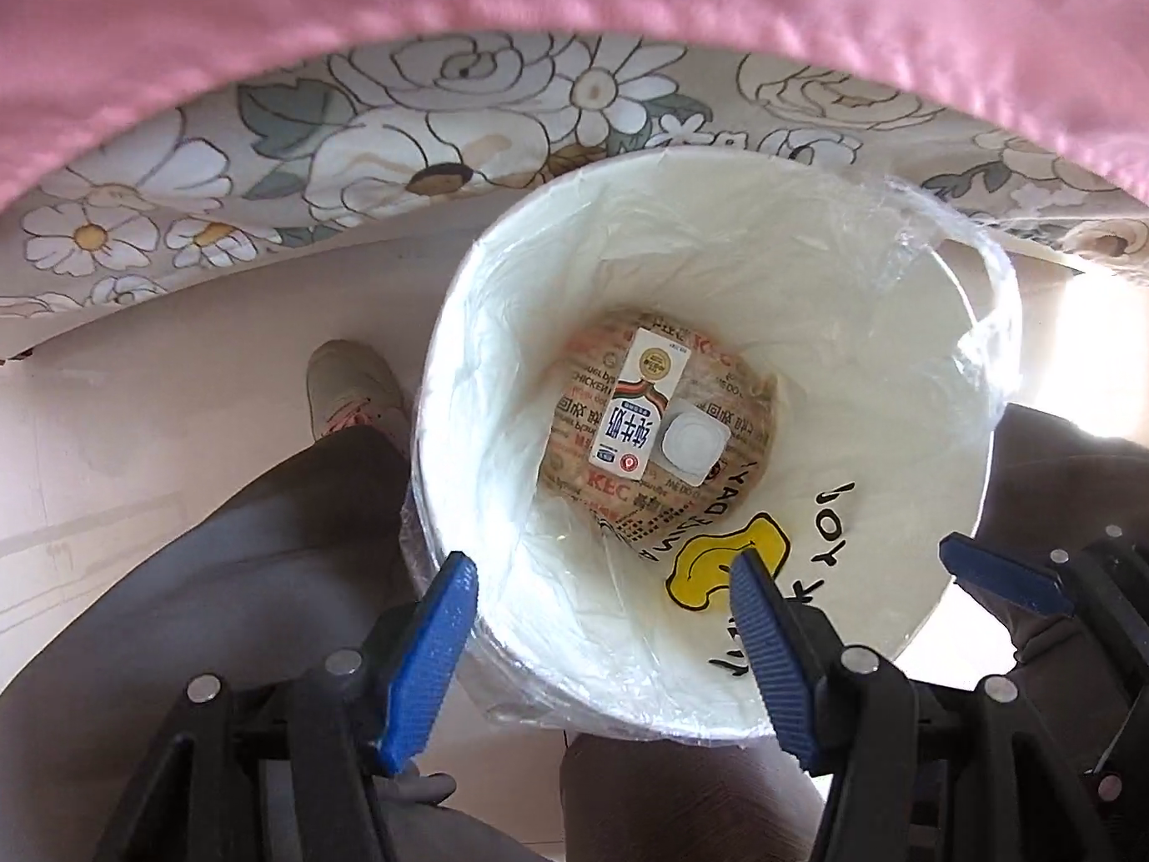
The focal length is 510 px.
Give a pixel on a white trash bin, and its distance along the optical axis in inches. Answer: (926, 347), 8 inches
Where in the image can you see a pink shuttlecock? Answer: Not in the image
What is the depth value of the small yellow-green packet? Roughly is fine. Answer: Not in this picture
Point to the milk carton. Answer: (635, 414)
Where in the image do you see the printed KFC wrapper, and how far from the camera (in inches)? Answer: (581, 423), 17 inches
